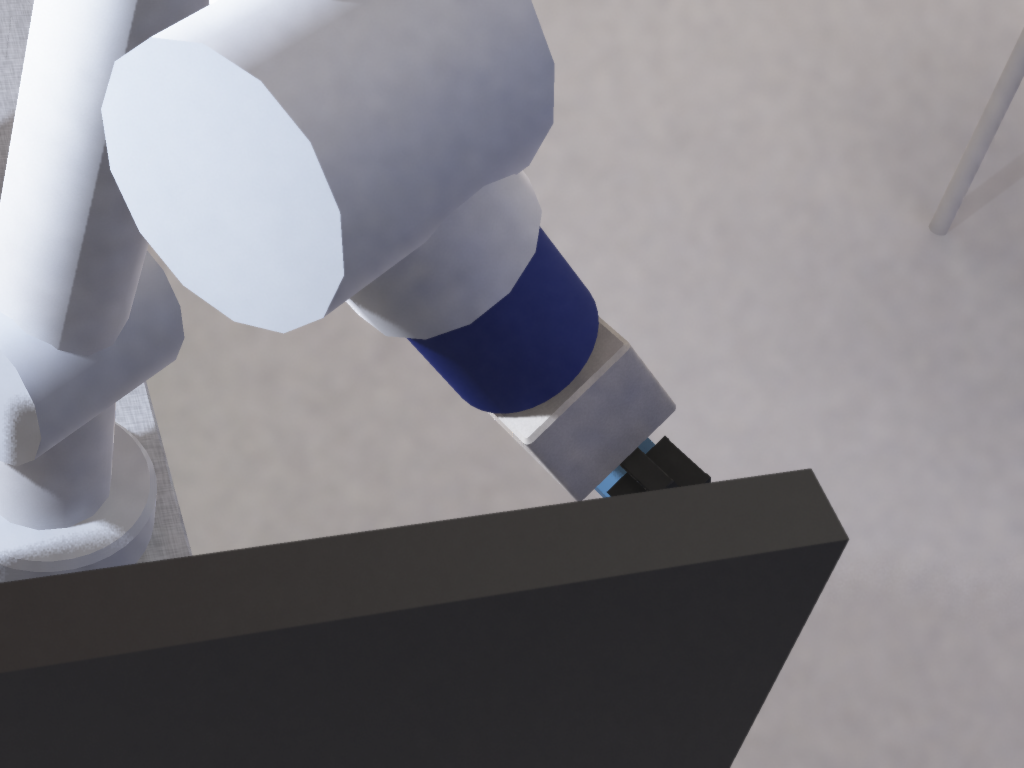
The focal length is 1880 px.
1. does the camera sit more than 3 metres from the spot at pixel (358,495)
No.
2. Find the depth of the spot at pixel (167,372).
2.23 metres, roughly.
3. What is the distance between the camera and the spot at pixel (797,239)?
Somewhere near 2.62 metres.
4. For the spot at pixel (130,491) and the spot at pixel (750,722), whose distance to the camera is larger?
Probably the spot at pixel (130,491).
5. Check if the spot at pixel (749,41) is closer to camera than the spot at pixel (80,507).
No.
